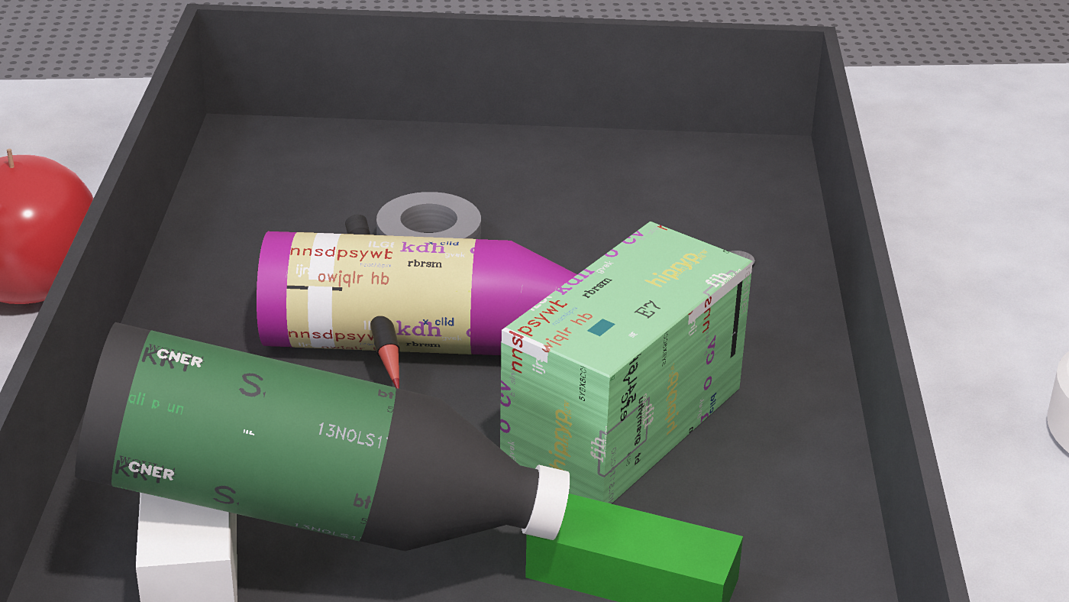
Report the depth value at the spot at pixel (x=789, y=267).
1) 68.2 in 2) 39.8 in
2)
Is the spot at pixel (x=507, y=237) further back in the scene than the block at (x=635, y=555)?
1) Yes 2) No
1)
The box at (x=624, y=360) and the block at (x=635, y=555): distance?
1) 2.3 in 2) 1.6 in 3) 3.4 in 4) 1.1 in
3)
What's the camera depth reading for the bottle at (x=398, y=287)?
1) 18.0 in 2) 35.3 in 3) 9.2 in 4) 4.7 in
2)
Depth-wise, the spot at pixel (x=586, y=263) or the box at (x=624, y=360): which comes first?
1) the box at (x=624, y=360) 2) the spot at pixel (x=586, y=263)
1)
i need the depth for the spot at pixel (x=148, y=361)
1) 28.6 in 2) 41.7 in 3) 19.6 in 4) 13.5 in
1)
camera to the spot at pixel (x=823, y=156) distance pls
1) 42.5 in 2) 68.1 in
1)
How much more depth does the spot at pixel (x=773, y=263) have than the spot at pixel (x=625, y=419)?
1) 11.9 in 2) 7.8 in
2)
